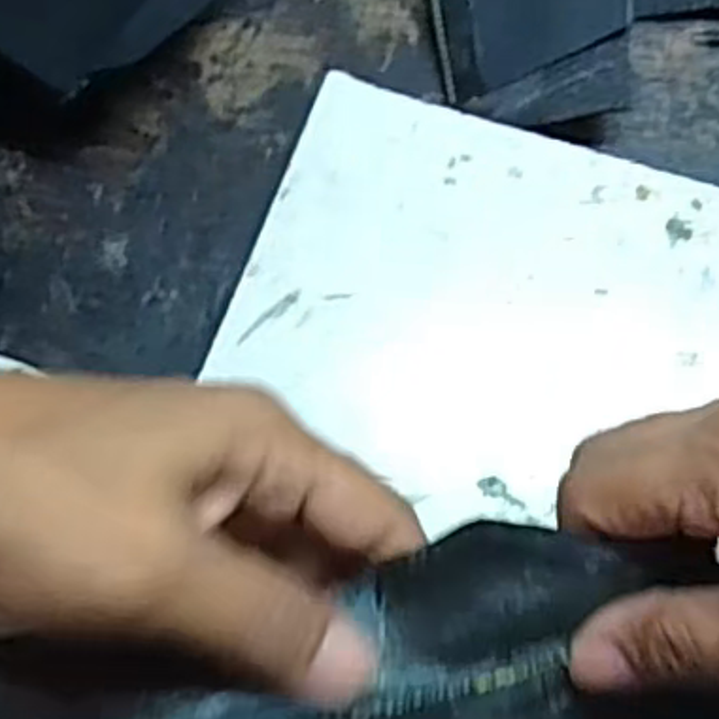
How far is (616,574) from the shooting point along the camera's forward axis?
0.761ft

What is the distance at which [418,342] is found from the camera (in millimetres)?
348

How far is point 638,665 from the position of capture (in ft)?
0.754

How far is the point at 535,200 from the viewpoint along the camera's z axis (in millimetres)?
358

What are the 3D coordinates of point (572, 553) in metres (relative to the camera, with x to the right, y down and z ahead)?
(0.047, 0.043, 0.231)

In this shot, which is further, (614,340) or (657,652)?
(614,340)

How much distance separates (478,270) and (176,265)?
0.362 ft

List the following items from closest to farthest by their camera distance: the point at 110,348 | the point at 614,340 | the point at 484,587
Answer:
1. the point at 484,587
2. the point at 614,340
3. the point at 110,348

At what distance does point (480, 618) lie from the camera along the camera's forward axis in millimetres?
238

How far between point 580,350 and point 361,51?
152mm

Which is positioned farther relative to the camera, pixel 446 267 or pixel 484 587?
pixel 446 267

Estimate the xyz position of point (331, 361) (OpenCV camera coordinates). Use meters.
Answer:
(-0.009, 0.000, 0.347)

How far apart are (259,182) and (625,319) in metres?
0.144

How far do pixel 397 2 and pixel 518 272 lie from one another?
133 mm

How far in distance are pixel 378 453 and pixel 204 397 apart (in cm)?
11.4

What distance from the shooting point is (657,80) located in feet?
1.286

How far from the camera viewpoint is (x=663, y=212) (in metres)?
0.352

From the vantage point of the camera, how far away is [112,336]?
38.0cm

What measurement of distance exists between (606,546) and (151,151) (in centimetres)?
24.6

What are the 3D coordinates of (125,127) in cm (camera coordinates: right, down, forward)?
(-8.8, -8.8, 40.3)

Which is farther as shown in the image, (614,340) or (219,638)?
(614,340)

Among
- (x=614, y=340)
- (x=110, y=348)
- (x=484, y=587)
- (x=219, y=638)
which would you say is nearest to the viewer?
(x=219, y=638)

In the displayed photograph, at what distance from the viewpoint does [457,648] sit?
0.785 ft
